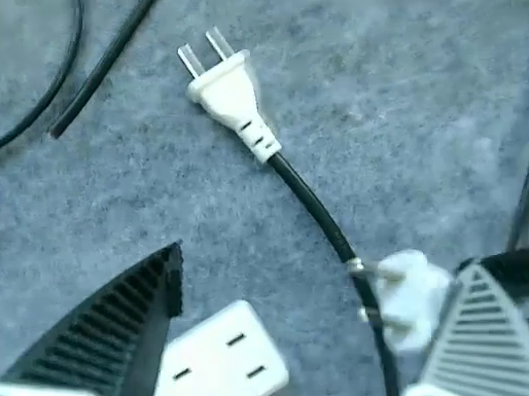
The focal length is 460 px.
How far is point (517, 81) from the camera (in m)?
0.158
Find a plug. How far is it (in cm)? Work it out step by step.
Position in the image: (225, 91)
Edges: (203, 106), (258, 88)
Apparent size = √((258 - 203)² + (106 - 88)²) = 58 px
Real size ≈ 2.2 cm
Distance = focal length · real size / apparent size = 460 · 2.2 / 58 = 17.4 cm
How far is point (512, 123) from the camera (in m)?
0.158
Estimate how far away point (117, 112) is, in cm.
18.5
